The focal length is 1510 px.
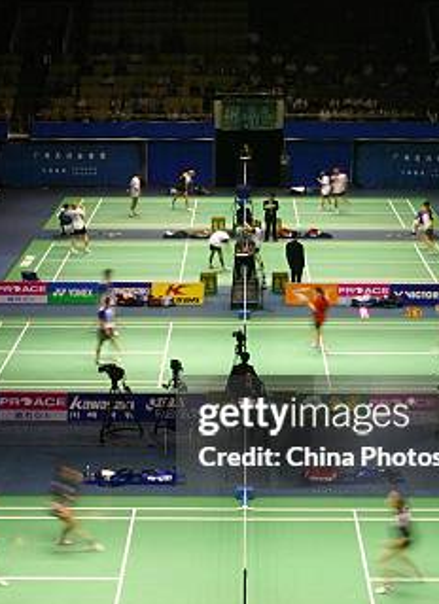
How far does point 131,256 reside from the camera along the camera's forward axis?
44.1 metres

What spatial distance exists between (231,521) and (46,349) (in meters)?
10.8

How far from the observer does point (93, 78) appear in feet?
201

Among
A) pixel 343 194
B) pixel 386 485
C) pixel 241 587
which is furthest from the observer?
pixel 343 194

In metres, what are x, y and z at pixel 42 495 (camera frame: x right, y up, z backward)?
(-2.85, -3.10, -24.56)

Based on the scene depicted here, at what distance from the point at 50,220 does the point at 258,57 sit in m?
17.1

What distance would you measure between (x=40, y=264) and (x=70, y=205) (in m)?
4.81

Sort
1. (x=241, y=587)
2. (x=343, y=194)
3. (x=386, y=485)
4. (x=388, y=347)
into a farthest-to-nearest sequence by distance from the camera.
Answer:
(x=343, y=194), (x=388, y=347), (x=386, y=485), (x=241, y=587)

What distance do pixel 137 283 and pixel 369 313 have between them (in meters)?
5.76

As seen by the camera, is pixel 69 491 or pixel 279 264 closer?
pixel 69 491

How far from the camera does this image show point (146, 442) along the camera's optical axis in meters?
27.0

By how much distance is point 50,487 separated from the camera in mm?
24902

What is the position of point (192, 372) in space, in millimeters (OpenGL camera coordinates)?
(-564, -1438, -31248)

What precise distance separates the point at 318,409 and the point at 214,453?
1338mm

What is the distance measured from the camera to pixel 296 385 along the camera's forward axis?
26983 millimetres

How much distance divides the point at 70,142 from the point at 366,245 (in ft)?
52.2

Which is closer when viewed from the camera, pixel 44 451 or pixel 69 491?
pixel 69 491

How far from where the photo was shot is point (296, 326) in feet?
115

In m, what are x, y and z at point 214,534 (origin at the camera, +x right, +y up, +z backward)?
(-0.07, -3.52, -23.09)

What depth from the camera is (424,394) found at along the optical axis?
953 inches

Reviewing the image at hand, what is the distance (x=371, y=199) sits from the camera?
54919mm

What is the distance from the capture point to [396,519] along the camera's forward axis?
853 inches

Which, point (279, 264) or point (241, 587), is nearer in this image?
point (241, 587)
